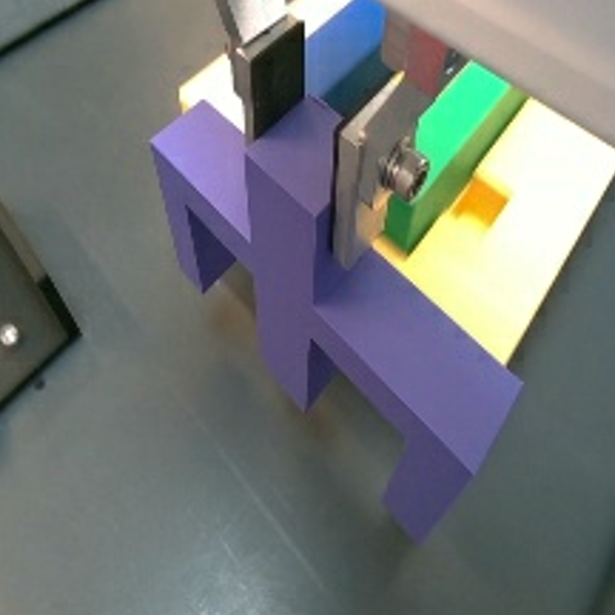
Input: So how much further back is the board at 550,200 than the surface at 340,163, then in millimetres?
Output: 118
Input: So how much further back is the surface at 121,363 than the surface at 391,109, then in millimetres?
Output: 145
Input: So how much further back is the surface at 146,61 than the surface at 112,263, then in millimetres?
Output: 98
